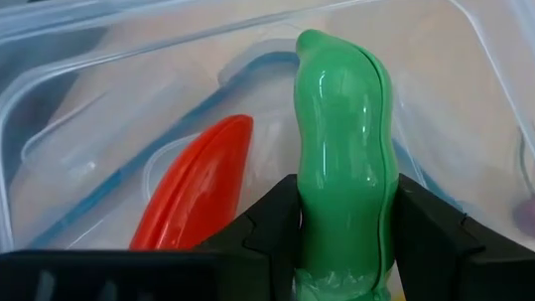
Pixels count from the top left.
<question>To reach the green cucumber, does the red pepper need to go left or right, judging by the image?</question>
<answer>right</answer>
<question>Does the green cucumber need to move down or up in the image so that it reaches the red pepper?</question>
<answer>down</answer>
